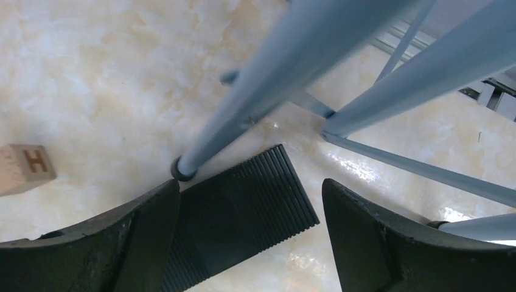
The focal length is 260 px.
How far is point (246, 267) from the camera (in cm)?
21.7
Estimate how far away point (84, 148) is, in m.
0.21
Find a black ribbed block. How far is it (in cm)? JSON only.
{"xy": [246, 209], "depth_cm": 19.5}
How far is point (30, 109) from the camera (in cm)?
21.4
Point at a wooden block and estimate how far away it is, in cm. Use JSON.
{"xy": [27, 170], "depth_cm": 18.7}
